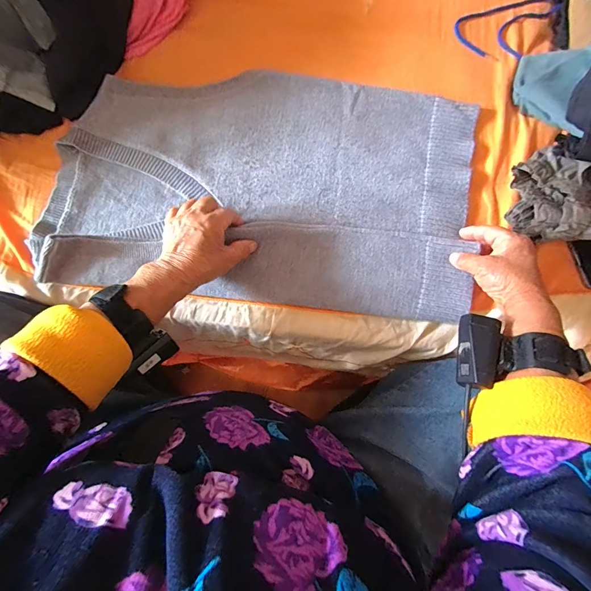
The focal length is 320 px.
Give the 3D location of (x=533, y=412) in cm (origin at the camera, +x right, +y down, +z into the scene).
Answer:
(19.3, 9.5, 25.7)

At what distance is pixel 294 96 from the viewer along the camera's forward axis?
0.473m

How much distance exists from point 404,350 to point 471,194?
0.242m

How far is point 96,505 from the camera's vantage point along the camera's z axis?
189 mm

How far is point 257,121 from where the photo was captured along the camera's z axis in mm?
461

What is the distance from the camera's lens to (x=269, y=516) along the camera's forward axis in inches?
7.76

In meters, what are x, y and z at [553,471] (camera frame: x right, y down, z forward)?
(0.189, 0.129, 0.232)

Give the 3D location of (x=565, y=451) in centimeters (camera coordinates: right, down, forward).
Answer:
(20.3, 11.7, 24.0)

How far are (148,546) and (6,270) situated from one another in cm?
41.7

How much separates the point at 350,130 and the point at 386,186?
3.95 inches

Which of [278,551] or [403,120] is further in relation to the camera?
[403,120]

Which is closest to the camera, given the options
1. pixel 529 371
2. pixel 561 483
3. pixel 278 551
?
pixel 278 551

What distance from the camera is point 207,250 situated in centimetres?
35.6

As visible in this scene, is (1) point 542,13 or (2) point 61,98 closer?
(2) point 61,98

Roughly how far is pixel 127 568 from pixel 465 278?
41.5cm

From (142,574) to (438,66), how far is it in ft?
2.222

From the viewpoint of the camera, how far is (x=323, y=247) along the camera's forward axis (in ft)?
1.373

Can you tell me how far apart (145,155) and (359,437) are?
46.6 cm

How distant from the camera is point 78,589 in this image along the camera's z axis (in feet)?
0.491

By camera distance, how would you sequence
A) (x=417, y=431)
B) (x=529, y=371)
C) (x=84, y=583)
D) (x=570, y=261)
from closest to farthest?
1. (x=84, y=583)
2. (x=529, y=371)
3. (x=417, y=431)
4. (x=570, y=261)

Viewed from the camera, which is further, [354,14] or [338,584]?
[354,14]

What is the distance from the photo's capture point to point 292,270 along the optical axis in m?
0.417

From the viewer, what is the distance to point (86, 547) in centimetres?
16.6
